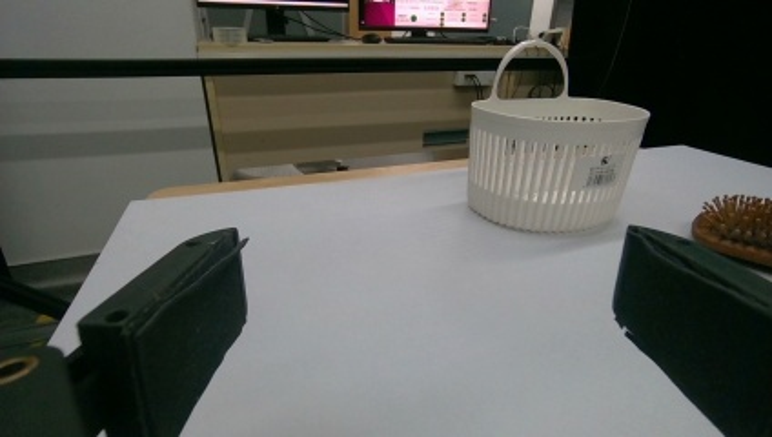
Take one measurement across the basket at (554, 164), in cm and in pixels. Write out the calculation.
Physical span ≈ 14.5 cm
Opposite edges: (472, 115), (630, 168)
Span in the image = sqrt((630 - 472)^2 + (168 - 115)^2) = 167 px
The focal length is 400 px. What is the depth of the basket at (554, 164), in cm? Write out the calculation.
Depth = focal length * physical span / span in the image = 400 * 14.5 / 167 = 34.7 cm
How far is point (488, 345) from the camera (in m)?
0.223
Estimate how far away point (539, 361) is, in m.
0.212
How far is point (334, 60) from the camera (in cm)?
109.0
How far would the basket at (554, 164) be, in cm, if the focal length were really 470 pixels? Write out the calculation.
Depth = focal length * physical span / span in the image = 470 * 14.5 / 167 = 40.8 cm
